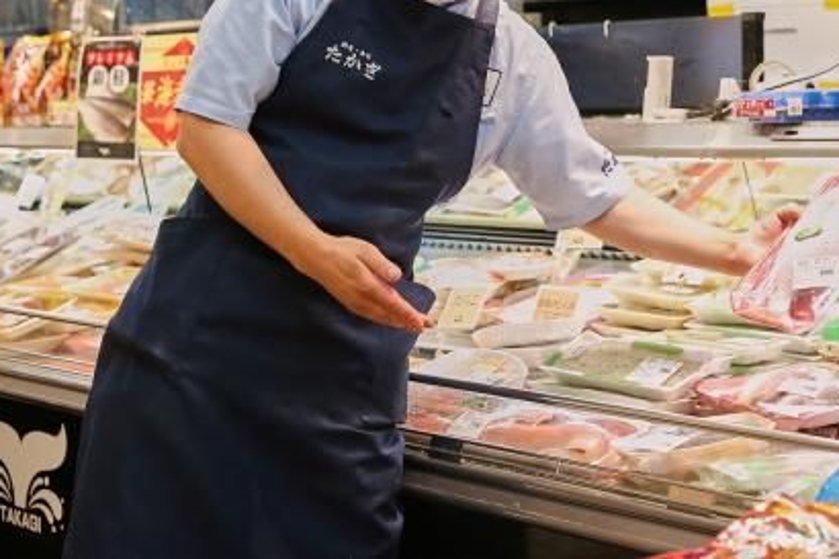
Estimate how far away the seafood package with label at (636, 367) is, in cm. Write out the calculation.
Edge pixels: (543, 370), (728, 359)
Actual size ≈ 32.6 cm
Size in pixels = √((728 − 543)² + (370 − 359)²) = 185 px
Focal length ≈ 1410 px
Depth = focal length × actual size / size in pixels = 1410 × 32.6 / 185 = 248.5 cm
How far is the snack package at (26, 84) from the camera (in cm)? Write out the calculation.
Edge pixels: (29, 35), (16, 125)
Actual size ≈ 30.9 cm
Size in pixels = √((29 − 16)² + (125 − 35)²) = 91 px
Depth = focal length × actual size / size in pixels = 1410 × 30.9 / 91 = 478.8 cm
